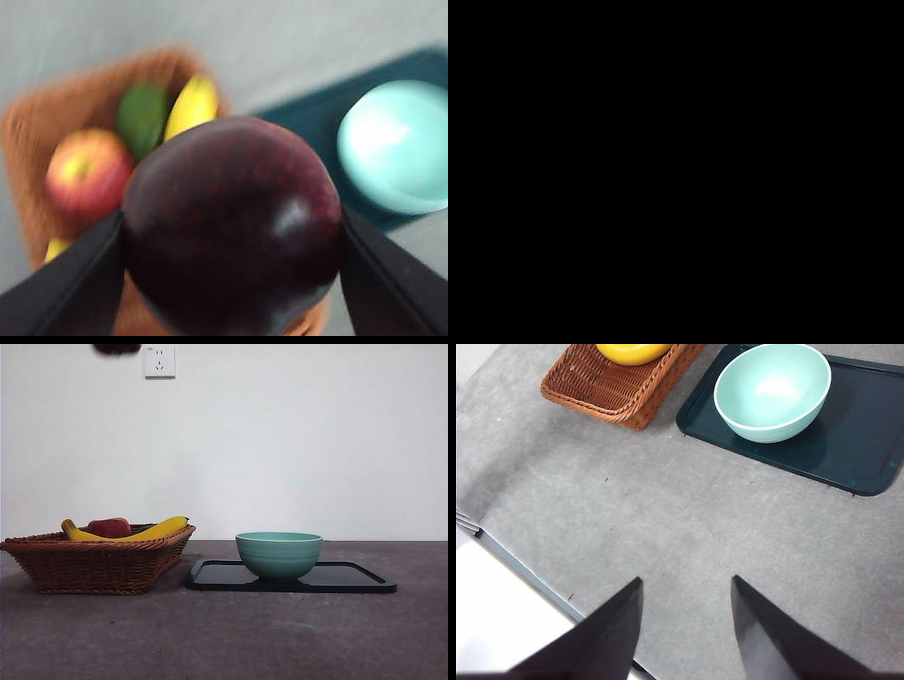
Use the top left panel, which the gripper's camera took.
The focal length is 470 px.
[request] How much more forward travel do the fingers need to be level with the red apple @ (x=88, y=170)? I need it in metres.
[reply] 0.24
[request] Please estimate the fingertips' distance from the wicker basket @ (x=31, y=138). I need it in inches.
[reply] 14
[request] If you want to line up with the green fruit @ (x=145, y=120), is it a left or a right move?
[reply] left
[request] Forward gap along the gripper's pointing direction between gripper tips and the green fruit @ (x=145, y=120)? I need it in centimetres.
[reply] 29
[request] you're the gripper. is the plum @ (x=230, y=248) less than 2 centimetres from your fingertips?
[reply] no
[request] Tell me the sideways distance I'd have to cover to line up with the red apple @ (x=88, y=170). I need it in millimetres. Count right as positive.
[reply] -121
